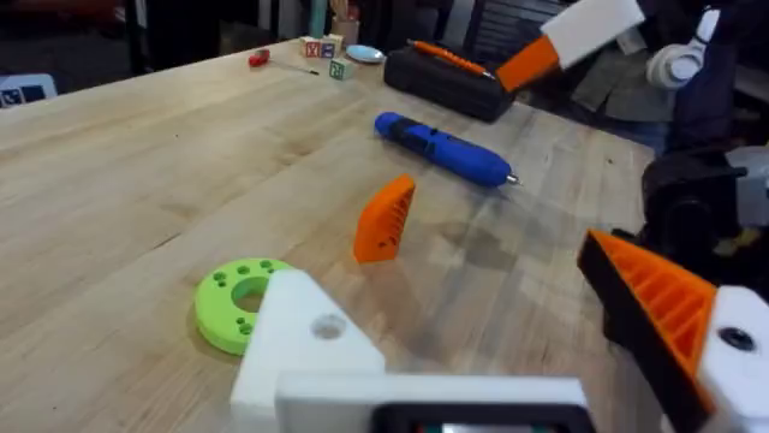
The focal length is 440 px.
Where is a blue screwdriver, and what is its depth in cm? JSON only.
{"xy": [447, 150], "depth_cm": 58.3}
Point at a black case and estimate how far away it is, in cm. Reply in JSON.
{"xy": [421, 73], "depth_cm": 78.9}
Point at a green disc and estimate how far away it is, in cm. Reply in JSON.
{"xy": [238, 278], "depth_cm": 34.7}
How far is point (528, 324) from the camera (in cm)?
39.8
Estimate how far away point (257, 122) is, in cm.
61.5
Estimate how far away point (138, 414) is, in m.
0.269
